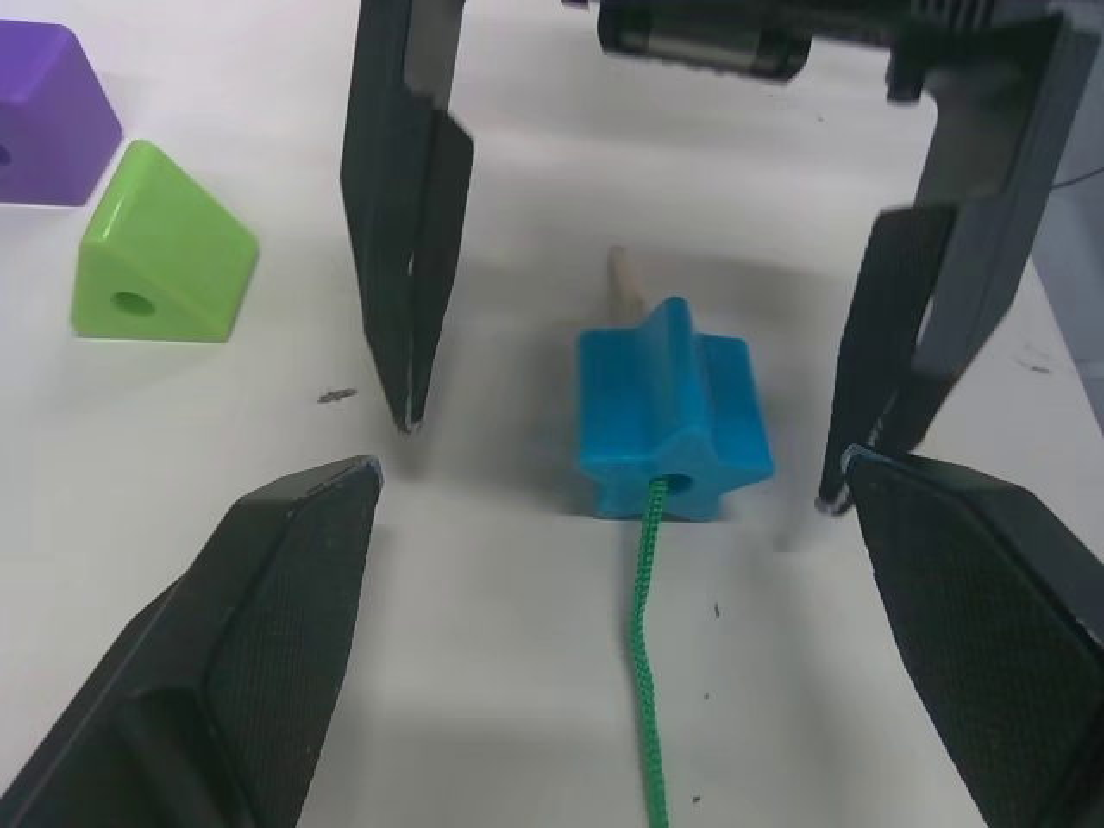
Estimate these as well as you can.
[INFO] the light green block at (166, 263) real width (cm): 3
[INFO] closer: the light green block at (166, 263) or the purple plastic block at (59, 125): light green block
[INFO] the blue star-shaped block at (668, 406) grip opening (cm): 3
